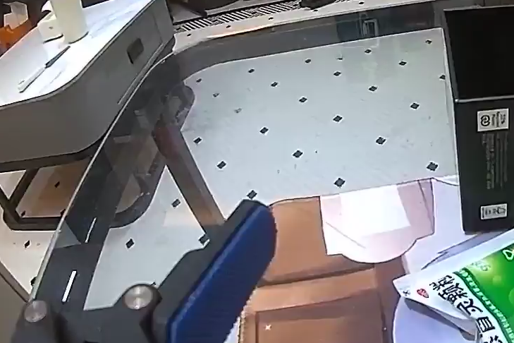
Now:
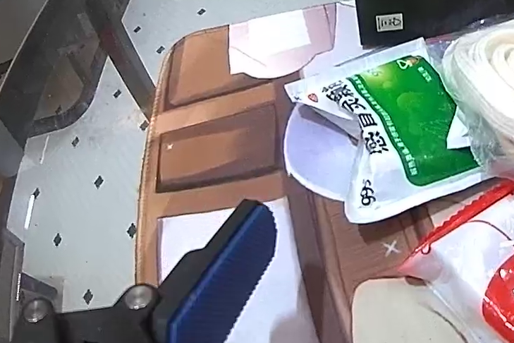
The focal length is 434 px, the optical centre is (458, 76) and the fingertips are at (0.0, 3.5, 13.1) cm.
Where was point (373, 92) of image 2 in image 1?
[485, 290]
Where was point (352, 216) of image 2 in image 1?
out of view
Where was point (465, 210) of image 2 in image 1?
out of view
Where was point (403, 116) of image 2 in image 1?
out of view
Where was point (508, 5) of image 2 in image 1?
out of view
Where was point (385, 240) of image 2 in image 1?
out of view
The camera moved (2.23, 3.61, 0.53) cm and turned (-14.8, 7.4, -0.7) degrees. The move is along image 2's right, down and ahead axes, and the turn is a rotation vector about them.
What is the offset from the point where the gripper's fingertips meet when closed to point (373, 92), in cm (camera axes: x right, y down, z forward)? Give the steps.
Match in image 1: (485, 290)
Lens distortion: too large to triangulate
Estimated depth ≈ 17.2 cm
Right of the camera = (x - centre x) * depth / focal length = (373 - 458) * 17.2 / 434 = -3.4 cm
Down from the camera = (y - centre y) * depth / focal length = (92 - 76) * 17.2 / 434 = 0.6 cm
From the fingertips = (right, down, depth) - fingertips = (-3.4, 0.6, 17.2) - (0.0, 3.5, 13.1) = (-3.4, -2.9, 4.1) cm
Between the fingers? no
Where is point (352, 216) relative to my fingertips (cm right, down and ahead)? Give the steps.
Match in image 1: out of view, so can't triangulate
Estimated depth ≈ 13.4 cm
Right of the camera ≈ -3.5 cm
Down from the camera ≈ 4.6 cm
From the fingertips = (right, down, depth) - fingertips = (-3.5, 4.6, 13.4) - (0.0, 3.5, 13.1) = (-3.5, 1.1, 0.3) cm
Between the fingers? maybe
